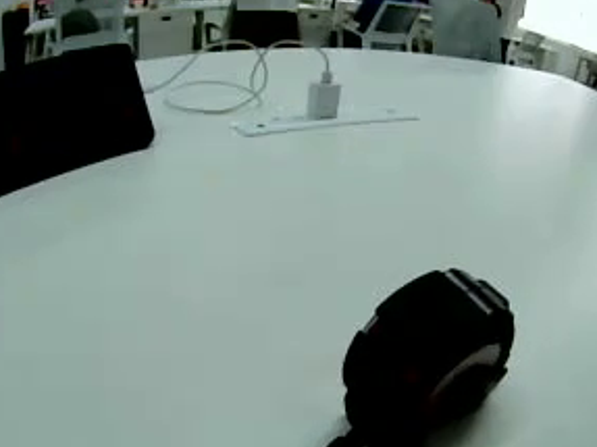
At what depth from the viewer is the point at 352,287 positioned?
12.36 inches

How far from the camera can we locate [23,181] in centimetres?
42.7

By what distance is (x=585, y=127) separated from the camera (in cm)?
87.3

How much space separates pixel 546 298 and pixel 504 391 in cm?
11.8

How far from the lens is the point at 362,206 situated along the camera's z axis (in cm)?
41.6

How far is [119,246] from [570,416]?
0.353m

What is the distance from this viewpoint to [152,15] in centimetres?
292.2

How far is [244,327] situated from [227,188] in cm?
19.1

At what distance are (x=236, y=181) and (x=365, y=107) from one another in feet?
1.128

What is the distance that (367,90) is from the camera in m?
0.821

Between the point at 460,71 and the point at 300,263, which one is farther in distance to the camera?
the point at 460,71

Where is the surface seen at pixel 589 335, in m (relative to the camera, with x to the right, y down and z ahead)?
(0.221, 0.082, 0.277)

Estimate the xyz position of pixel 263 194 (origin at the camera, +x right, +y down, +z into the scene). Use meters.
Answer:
(-0.034, -0.028, 0.425)

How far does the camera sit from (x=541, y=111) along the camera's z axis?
0.923m

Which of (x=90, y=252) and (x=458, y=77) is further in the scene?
(x=458, y=77)

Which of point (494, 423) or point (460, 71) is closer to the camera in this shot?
point (494, 423)

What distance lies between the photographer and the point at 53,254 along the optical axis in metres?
0.329

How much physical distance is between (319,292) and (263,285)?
0.040 metres

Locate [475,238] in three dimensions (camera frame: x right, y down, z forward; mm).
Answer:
(162, 11, 385)

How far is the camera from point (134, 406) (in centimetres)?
21.9

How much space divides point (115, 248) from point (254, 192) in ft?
0.482

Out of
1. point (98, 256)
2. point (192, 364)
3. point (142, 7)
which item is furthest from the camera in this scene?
point (142, 7)

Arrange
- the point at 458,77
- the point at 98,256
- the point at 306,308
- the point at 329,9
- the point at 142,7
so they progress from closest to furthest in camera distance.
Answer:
the point at 306,308, the point at 98,256, the point at 458,77, the point at 142,7, the point at 329,9
